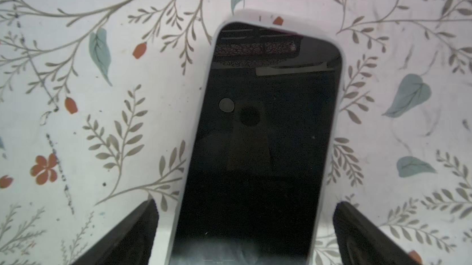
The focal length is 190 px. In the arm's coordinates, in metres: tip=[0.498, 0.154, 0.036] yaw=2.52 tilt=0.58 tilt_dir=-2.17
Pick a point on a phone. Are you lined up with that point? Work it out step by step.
Phone: at (246, 219)
Spot straight below the gripper: (245, 206)
Offset right in the picture ≈ 0.000 m
Offset up in the picture ≈ -0.006 m
Picture right, in the arm's axes = (cos(yaw), sin(yaw)) = (cos(2.52), sin(2.52)) = (-0.813, 0.582)
Picture up, in the arm's axes = (-sin(yaw), cos(yaw)) = (-0.582, -0.813)
Move = offset right * picture right + offset up * picture up = 0.000 * (-0.813, 0.582) + (-0.006) * (-0.582, -0.813) = (0.003, 0.005) m
Target = tip + move = (0.498, 0.154) + (0.003, 0.005) = (0.501, 0.159) m
Distance to move = sqrt(0.003^2 + 0.005^2) = 0.006 m
Lined up (within 0.02 m)? 0.006 < 0.02, so yes
